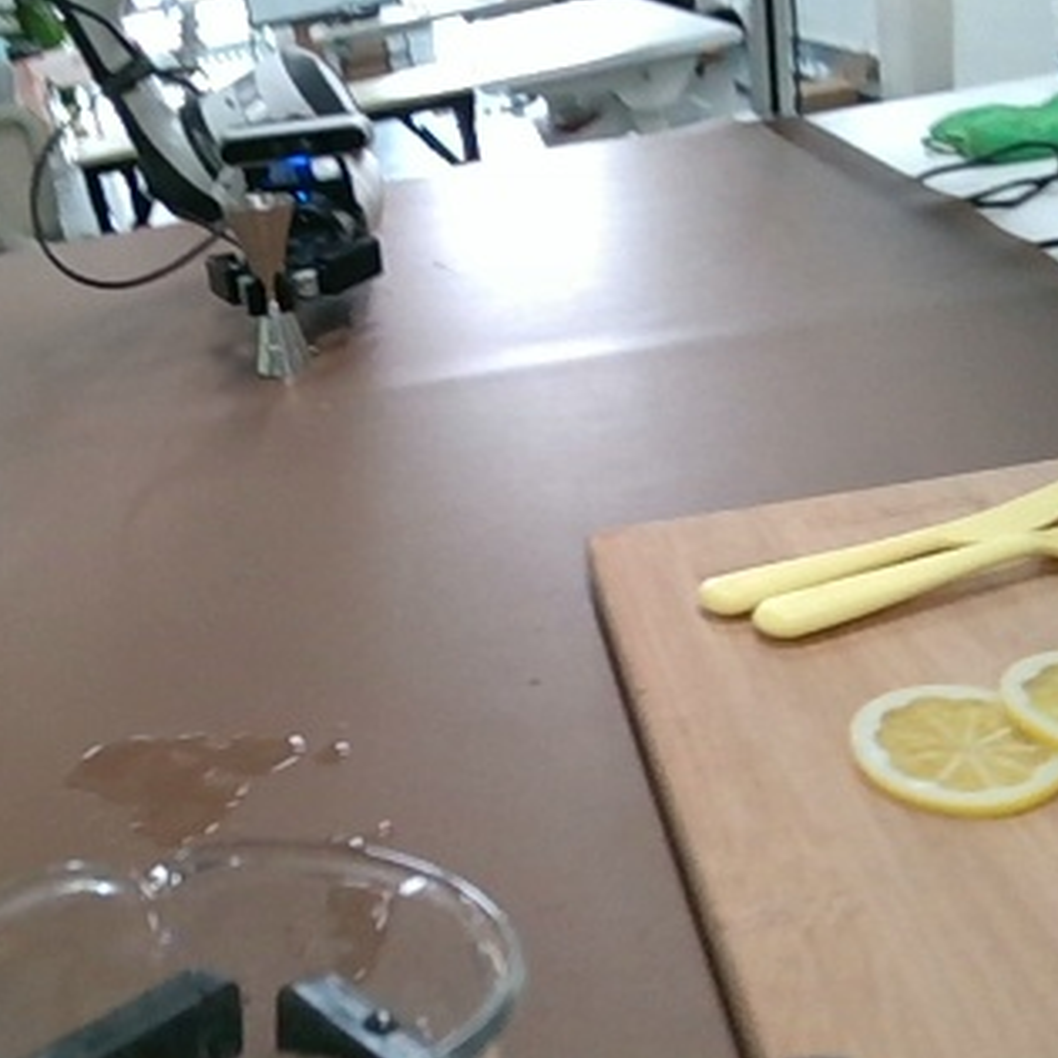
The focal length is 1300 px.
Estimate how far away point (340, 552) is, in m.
0.61
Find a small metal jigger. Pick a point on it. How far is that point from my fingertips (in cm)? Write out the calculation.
Where the fingertips would meet: pixel (275, 1003), depth ≈ 16.4 cm
Small metal jigger: pixel (260, 223), depth ≈ 87.3 cm
Ahead = object depth - fingertip depth = 87.3 - 16.4 = 70.9 cm
Right of the fingertips ≈ -5.7 cm
Down from the fingertips ≈ -26.5 cm
Total distance = sqrt(ahead^2 + right^2 + down^2) = sqrt(70.9^2 + (-5.7)^2 + (-26.5)^2) = 75.9 cm
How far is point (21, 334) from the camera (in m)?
1.16
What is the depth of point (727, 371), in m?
0.73
